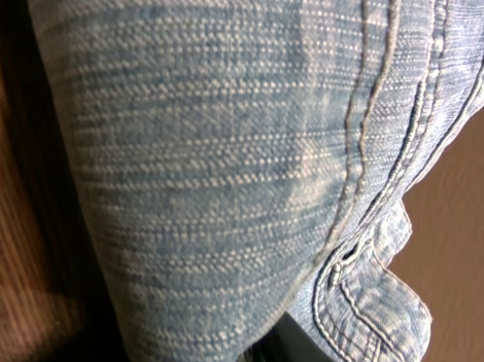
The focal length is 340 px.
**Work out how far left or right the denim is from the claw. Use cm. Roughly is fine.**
1 centimeter to the right

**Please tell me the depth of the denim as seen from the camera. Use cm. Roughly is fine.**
5 centimeters

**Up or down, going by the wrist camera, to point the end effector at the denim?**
Up

